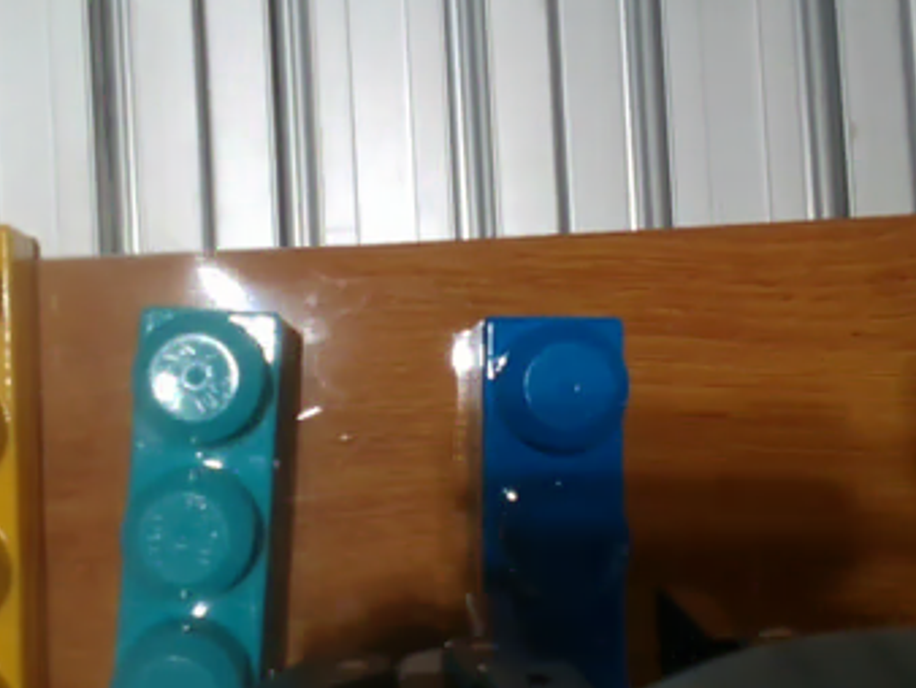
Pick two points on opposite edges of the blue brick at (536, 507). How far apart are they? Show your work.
True size ≈ 3.0 cm
Edge pixels: (483, 507), (624, 507)
Size in pixels = 624 - 483 = 141 px
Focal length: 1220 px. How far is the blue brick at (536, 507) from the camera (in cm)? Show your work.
Depth = focal length × true size / size in pixels = 1220 × 3.0 / 141 = 26.0 cm
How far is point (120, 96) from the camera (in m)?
0.31
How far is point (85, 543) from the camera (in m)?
0.30
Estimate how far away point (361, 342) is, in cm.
30.5
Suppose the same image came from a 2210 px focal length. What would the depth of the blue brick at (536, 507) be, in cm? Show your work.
Depth = focal length × true size / size in pixels = 2210 × 3.0 / 141 = 47.0 cm
